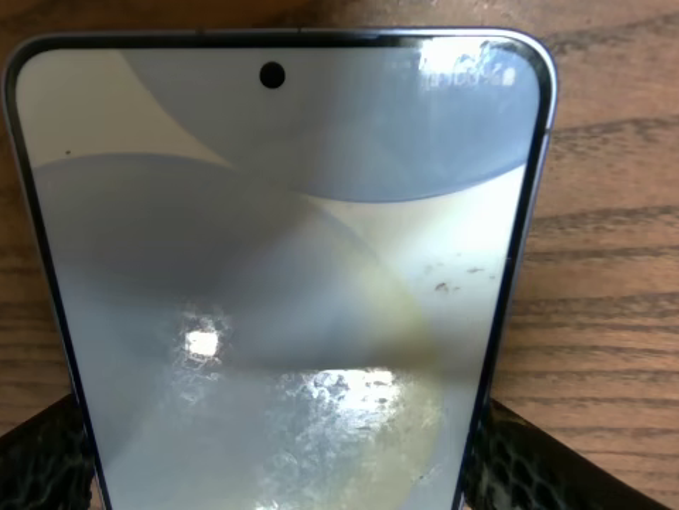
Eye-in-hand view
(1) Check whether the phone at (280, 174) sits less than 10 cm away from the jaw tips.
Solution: yes
